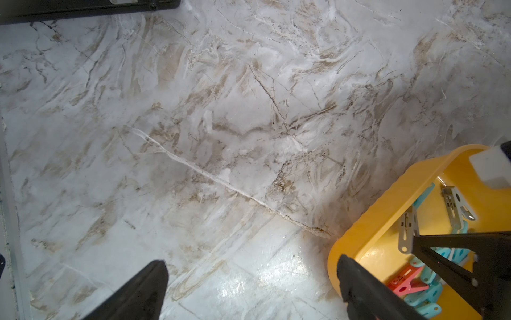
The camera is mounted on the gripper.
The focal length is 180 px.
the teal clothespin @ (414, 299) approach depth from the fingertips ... 7.3 cm.
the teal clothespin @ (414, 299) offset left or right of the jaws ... Right by 21.2 cm.
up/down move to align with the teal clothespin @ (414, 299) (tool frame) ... Down by 16.6 cm.
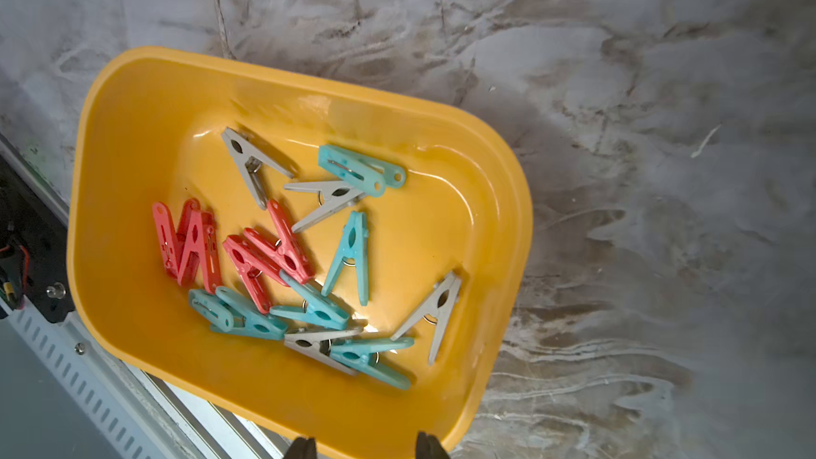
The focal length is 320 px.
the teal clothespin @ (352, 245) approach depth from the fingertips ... 12.9 cm.
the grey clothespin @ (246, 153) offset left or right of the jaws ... Left by 8.3 cm.
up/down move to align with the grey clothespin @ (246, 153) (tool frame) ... Up by 6.0 cm.
